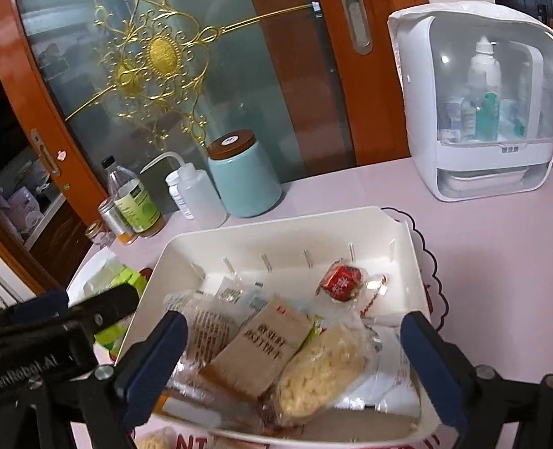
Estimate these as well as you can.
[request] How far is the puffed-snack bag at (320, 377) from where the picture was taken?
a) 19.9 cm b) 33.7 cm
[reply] a)
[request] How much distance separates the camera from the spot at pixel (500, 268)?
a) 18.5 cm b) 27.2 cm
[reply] b)
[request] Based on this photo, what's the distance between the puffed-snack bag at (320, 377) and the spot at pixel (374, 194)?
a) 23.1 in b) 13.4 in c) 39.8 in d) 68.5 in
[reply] b)
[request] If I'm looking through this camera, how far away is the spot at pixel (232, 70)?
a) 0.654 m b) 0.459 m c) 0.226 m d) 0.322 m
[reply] b)
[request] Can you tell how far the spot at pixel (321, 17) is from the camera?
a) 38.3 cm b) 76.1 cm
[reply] a)
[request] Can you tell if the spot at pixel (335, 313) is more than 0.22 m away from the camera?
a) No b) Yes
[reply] b)
